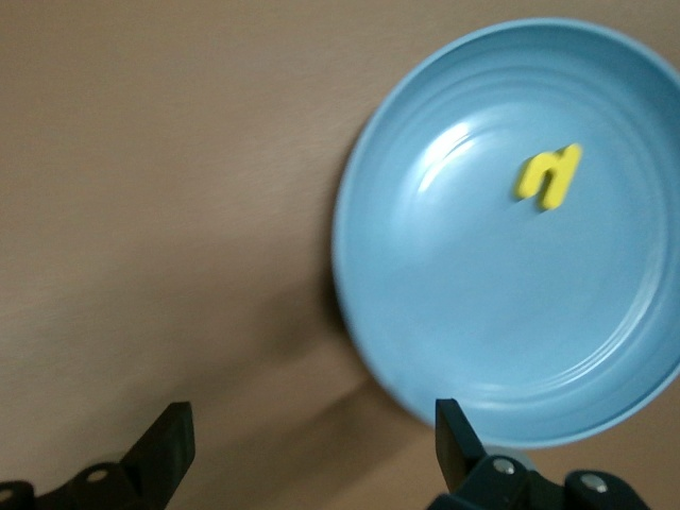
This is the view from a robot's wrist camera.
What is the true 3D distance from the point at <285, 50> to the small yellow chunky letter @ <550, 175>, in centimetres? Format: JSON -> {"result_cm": 14.2}
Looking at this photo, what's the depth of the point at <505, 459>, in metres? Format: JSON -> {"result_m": 0.105}
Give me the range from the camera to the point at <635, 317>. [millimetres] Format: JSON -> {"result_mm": 217}
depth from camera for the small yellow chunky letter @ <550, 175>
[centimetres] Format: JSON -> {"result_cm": 20.2}
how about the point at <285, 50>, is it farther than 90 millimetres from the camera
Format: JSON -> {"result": true}
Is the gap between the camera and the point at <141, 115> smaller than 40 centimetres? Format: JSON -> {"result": true}
